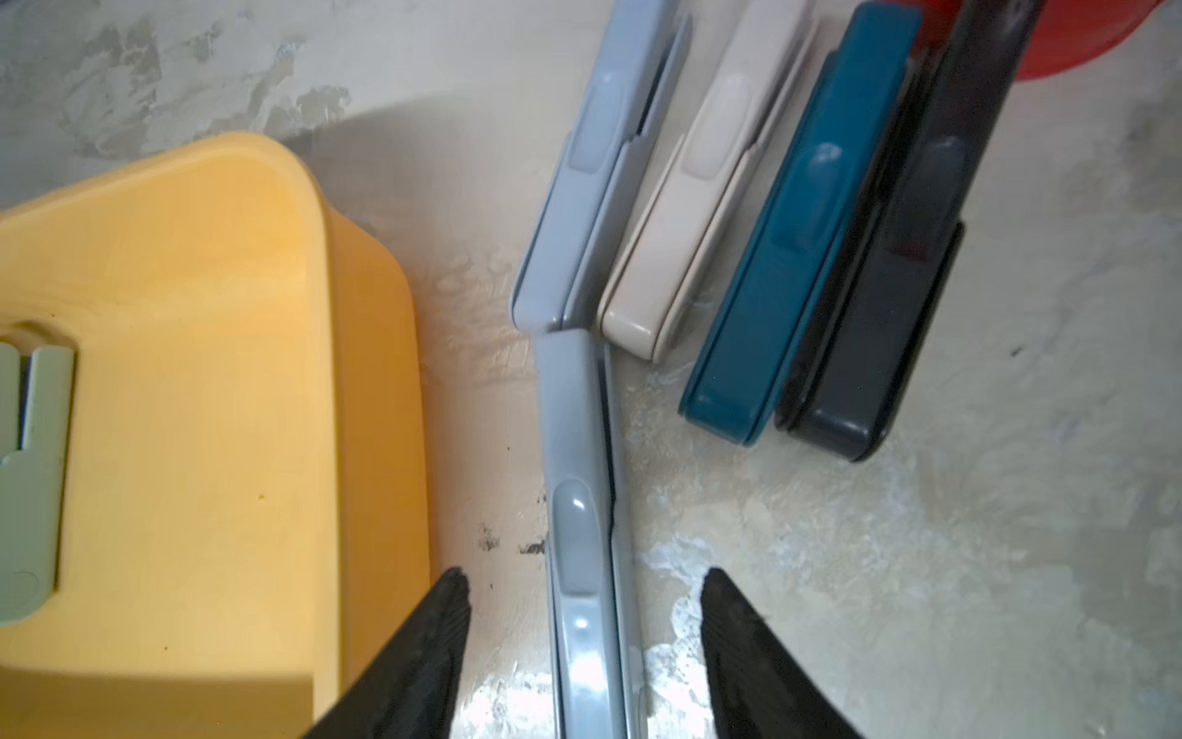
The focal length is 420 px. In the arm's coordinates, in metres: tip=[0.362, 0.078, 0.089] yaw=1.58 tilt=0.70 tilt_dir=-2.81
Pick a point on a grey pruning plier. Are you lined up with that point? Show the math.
Grey pruning plier: at (586, 512)
Where the gripper would land if it went straight down: (621, 557)
Error right in the image ≈ -0.011 m
Error up in the image ≈ 0.013 m
Image right, in the arm's axes = (cos(yaw), sin(yaw)) = (cos(1.58), sin(1.58)) = (-0.009, 1.000)
Image up, in the arm's axes = (-sin(yaw), cos(yaw)) = (-1.000, -0.009)
Move = error right × image right + error up × image up = -0.011 × (-0.009, 1.000) + 0.013 × (-1.000, -0.009) = (-0.013, -0.011) m
Goal = tip + move = (0.362, 0.078) + (-0.013, -0.011) = (0.349, 0.067) m
Distance to move = √((-0.013)² + (-0.011)²) = 0.017 m
Lined up (within 0.02 m)? 0.017 < 0.02, so yes
